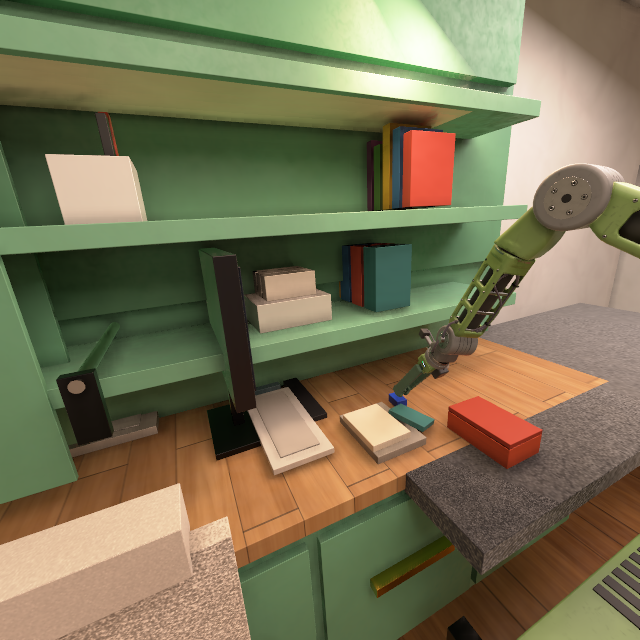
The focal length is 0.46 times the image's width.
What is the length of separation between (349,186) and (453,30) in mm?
729

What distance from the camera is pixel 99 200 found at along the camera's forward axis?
68.2 cm

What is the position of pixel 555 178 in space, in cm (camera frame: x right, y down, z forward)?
(39.9, -24.0, 52.5)

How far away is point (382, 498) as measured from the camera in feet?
2.586

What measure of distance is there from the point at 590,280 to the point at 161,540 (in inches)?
138.00

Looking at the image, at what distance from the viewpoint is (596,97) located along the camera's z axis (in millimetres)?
2163

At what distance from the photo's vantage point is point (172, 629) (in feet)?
1.551

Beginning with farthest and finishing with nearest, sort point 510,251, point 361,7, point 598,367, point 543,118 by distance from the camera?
point 543,118 → point 598,367 → point 361,7 → point 510,251

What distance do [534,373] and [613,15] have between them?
2.582m

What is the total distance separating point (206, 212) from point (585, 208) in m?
0.940

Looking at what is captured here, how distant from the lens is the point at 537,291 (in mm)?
2421

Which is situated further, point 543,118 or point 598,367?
point 543,118

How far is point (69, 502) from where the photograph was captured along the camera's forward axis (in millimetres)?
778

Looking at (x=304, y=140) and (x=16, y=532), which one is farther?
(x=304, y=140)

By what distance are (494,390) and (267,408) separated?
84.3 centimetres

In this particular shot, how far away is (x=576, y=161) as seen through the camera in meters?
2.239

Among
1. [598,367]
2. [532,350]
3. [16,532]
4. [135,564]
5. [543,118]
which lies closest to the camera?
[135,564]

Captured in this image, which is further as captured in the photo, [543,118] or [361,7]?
[543,118]

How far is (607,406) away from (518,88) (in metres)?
1.884

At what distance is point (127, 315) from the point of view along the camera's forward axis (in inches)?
39.18

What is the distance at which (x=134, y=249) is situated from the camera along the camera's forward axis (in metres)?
0.926

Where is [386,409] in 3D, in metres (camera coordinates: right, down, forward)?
(0.224, 0.301, 1.041)

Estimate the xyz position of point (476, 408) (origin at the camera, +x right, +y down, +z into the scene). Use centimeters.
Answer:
(47.2, 26.7, 93.3)
